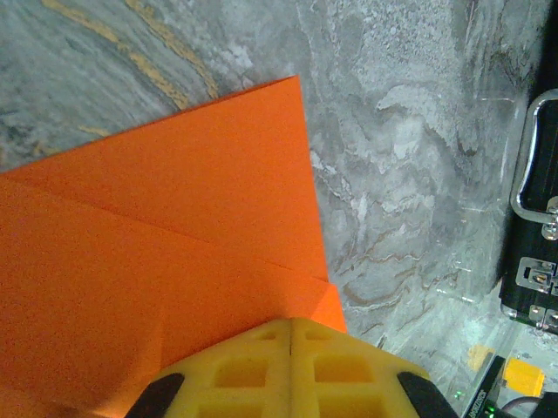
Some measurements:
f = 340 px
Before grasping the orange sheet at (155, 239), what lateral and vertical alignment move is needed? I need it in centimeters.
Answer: It needs 2 cm to the left and 4 cm up.
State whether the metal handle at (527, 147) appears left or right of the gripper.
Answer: It's right for the metal handle at (527, 147).
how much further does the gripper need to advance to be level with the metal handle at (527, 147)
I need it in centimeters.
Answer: 20 cm in the pointing direction.
